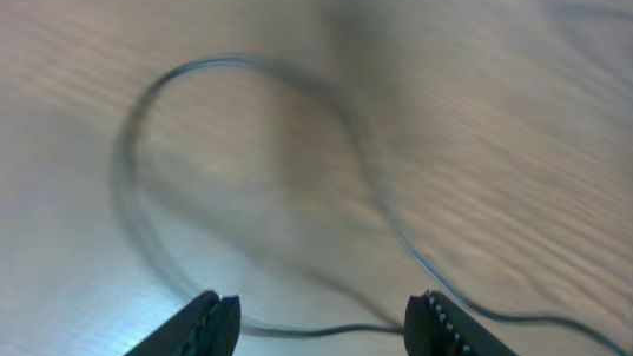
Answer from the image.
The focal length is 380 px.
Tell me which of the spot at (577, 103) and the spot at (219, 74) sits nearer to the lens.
The spot at (219, 74) is closer.
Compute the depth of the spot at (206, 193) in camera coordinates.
The spot at (206, 193) sits about 27.1 cm away.
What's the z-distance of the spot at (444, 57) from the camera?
I'd say 31.7 cm.
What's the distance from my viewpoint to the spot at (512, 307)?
It's 30.2 cm away.
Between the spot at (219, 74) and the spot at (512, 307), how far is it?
Best guess: 29.0 cm.
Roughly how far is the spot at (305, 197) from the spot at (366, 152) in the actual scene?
~5.8 cm
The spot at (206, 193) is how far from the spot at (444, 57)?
The distance is about 22.0 cm.
